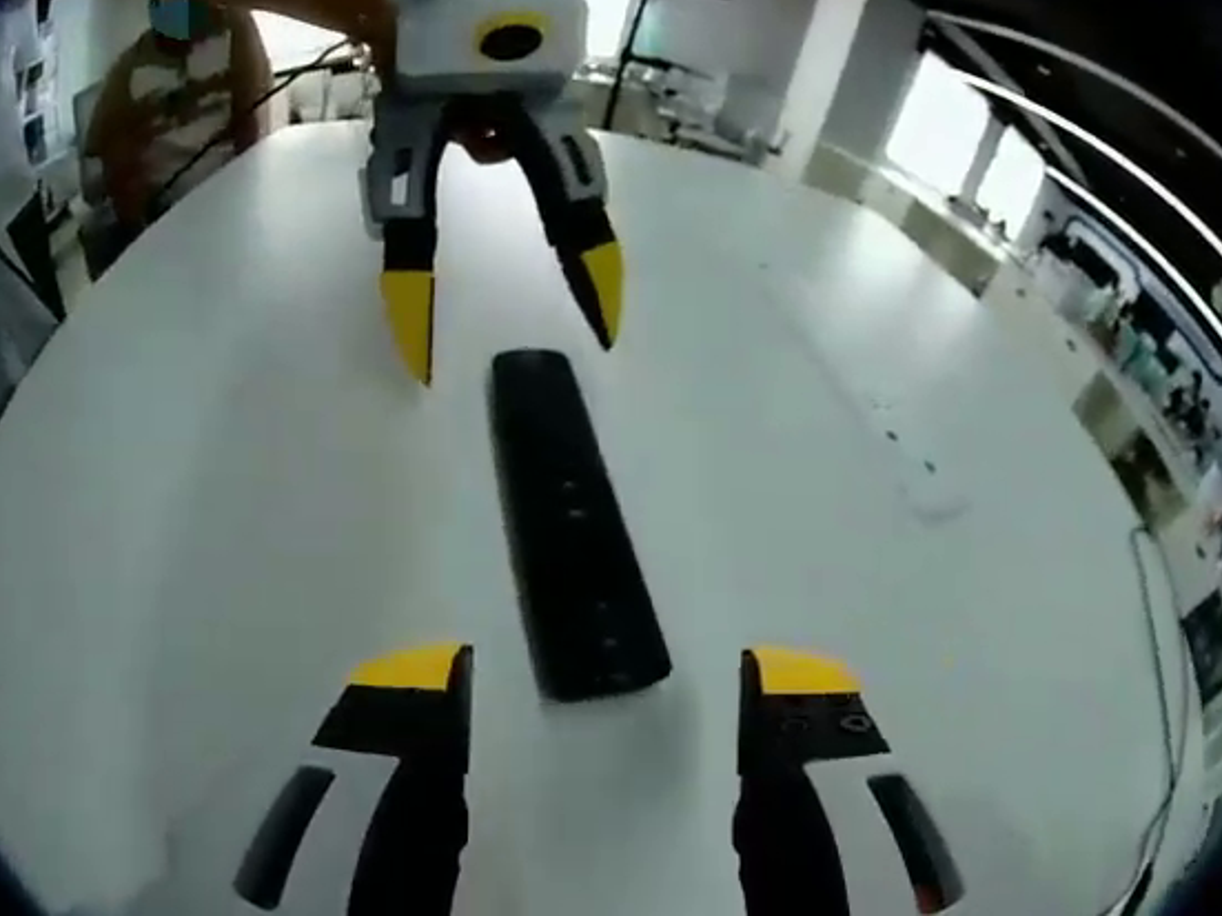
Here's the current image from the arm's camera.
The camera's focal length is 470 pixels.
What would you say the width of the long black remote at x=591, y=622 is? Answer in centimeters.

roughly 4.1 centimeters

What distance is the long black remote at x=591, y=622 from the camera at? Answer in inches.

roughly 5.5 inches

